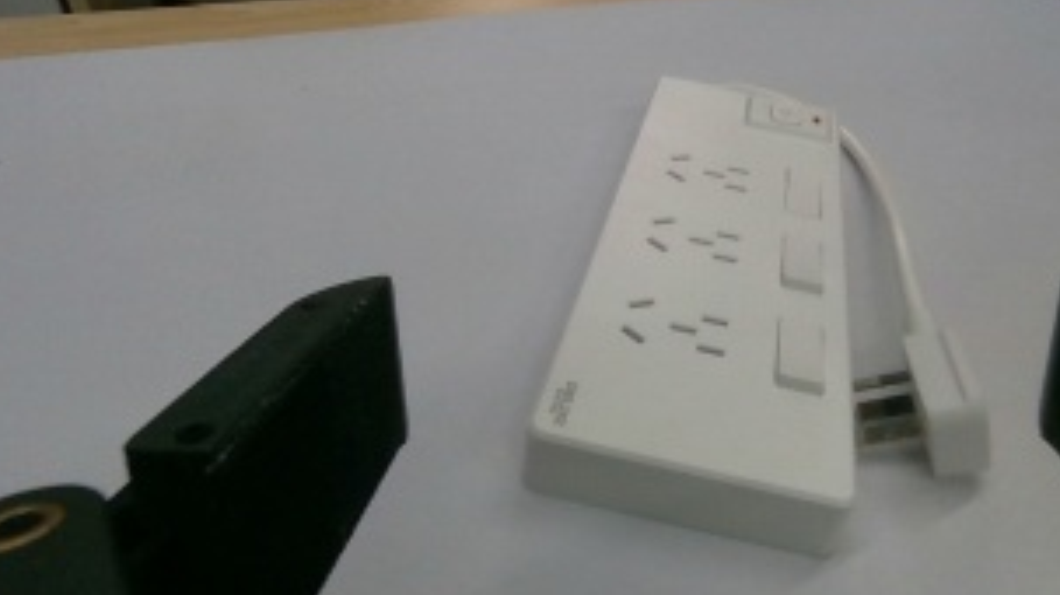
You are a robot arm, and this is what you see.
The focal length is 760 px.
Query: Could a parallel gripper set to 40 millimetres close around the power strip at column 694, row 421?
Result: No
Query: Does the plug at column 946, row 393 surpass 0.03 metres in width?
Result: No
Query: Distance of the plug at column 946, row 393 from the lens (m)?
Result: 0.211 metres or so.
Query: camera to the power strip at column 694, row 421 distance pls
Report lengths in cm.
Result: It's 20.2 centimetres away.
